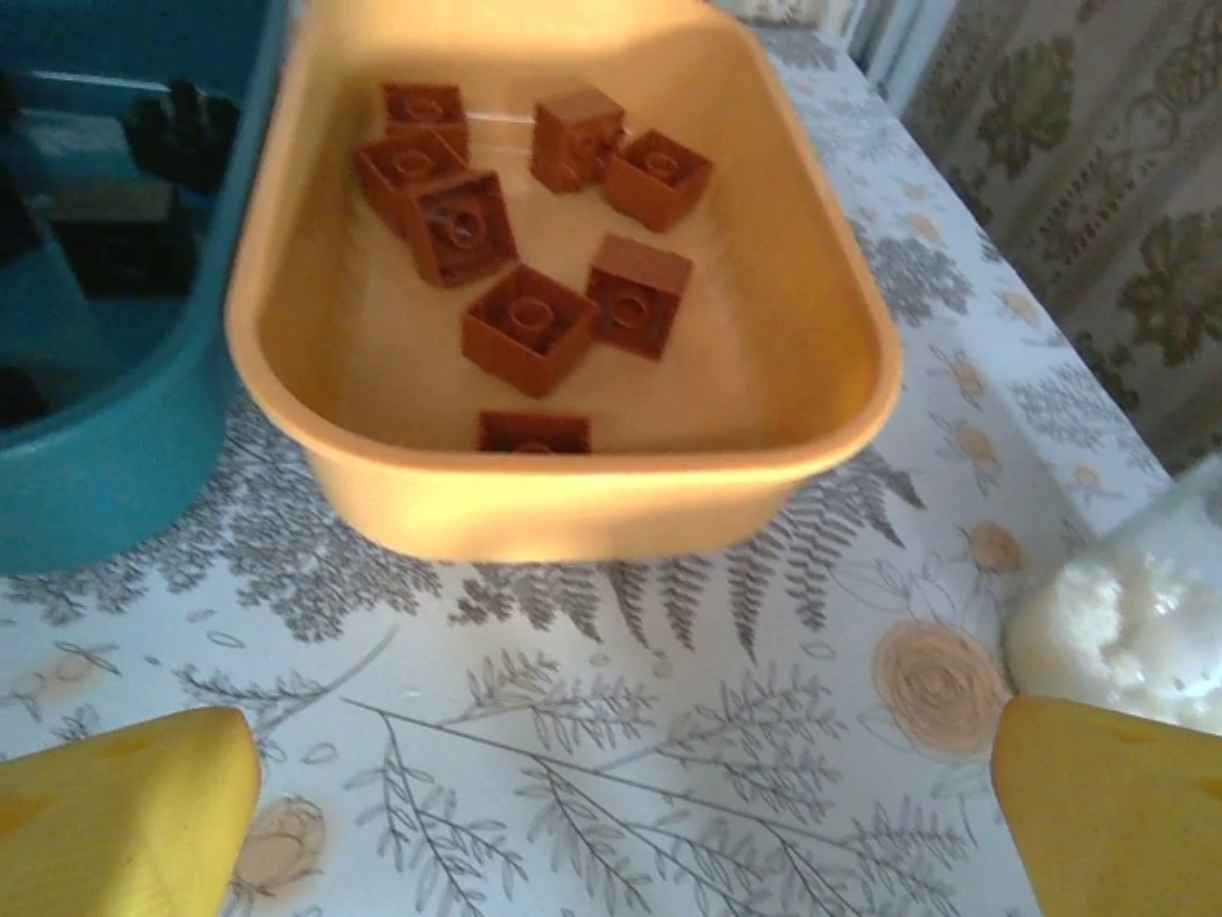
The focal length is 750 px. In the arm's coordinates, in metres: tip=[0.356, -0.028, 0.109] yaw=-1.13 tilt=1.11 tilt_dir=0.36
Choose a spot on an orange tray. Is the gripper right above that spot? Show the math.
Orange tray: pixel (575, 486)
Where the gripper would land: (559, 876)
Offset right in the image ≈ -0.005 m, ignoring height (the point only appears right of the landing spot because of the viewpoint)
Offset up in the image ≈ 0.063 m
Image right, in the arm's axes = (cos(yaw), sin(yaw)) = (cos(-1.13), sin(-1.13)) = (0.427, -0.904)
Image up, in the arm's axes = (-sin(yaw), cos(yaw)) = (0.904, 0.427)
Move = offset right × image right + offset up × image up = -0.005 × (0.427, -0.904) + 0.063 × (0.904, 0.427) = (0.055, 0.031) m
New position = tip + move = (0.356, -0.028) + (0.055, 0.031) = (0.411, 0.003) m
Distance to move = √(0.055² + 0.031²) = 0.063 m
Lined up (within 0.02 m)? 0.063 ≥ 0.02, so no
